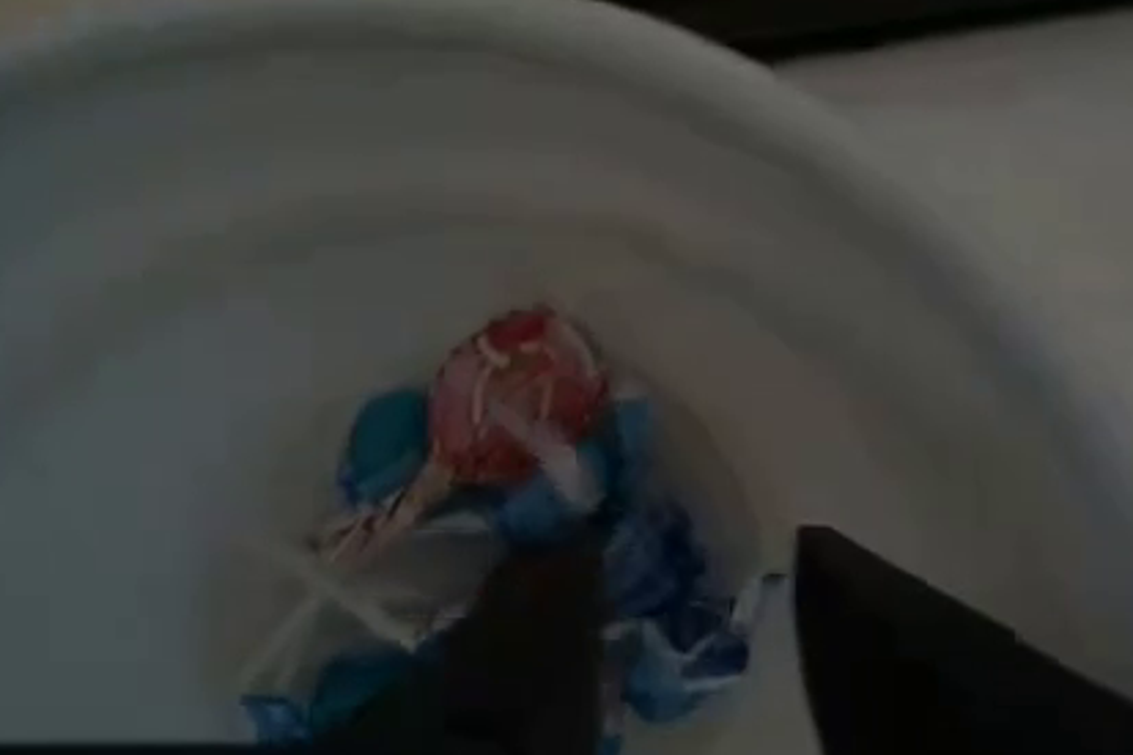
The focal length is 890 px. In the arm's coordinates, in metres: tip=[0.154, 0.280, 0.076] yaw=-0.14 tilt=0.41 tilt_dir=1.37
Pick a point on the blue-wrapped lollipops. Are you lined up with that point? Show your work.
Blue-wrapped lollipops: at (635, 583)
Spot straight below the gripper: (673, 536)
Offset right in the image ≈ -0.007 m
Offset up in the image ≈ -0.008 m
Image right, in the arm's axes = (cos(yaw), sin(yaw)) = (cos(-0.14), sin(-0.14)) = (0.990, -0.140)
Image up, in the arm's axes = (-sin(yaw), cos(yaw)) = (0.140, 0.990)
Move = offset right × image right + offset up × image up = -0.007 × (0.990, -0.140) + (-0.008) × (0.140, 0.990) = (-0.008, -0.007) m
Goal = tip + move = (0.154, 0.280) + (-0.008, -0.007) = (0.146, 0.273) m
Length of the move = √((-0.008)² + (-0.007)²) = 0.011 m
Lined up (within 0.02 m)? 0.011 < 0.02, so yes
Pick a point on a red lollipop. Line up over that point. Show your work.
Red lollipop: at (517, 393)
Spot straight below the gripper: (673, 536)
Offset right in the image ≈ -0.028 m
Offset up in the image ≈ 0.025 m
Image right, in the arm's axes = (cos(yaw), sin(yaw)) = (cos(-0.14), sin(-0.14)) = (0.990, -0.140)
Image up, in the arm's axes = (-sin(yaw), cos(yaw)) = (0.140, 0.990)
Move = offset right × image right + offset up × image up = -0.028 × (0.990, -0.140) + 0.025 × (0.140, 0.990) = (-0.024, 0.029) m
Goal = tip + move = (0.154, 0.280) + (-0.024, 0.029) = (0.130, 0.309) m
Length of the move = √((-0.024)² + 0.029²) = 0.038 m
Lined up before moving (within 0.02 m)? 0.038 ≥ 0.02, so no
